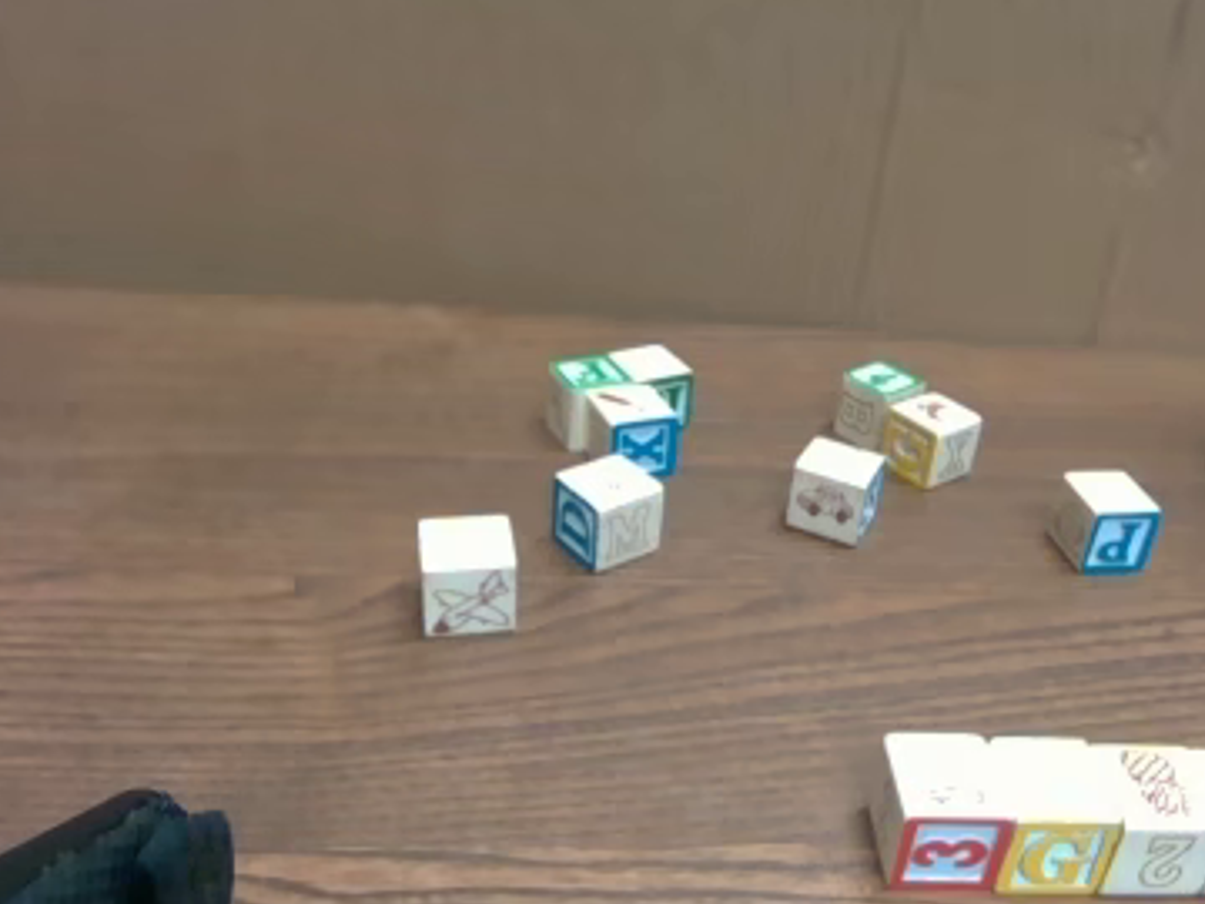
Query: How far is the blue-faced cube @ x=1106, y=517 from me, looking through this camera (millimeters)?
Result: About 432 mm
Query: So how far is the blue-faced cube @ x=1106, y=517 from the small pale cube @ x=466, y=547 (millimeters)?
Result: About 247 mm
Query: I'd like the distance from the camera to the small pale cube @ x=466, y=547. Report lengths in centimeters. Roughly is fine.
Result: About 37 cm
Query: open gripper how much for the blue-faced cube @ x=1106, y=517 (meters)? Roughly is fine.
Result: About 0.04 m
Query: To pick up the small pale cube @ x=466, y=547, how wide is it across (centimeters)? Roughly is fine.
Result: About 3 cm
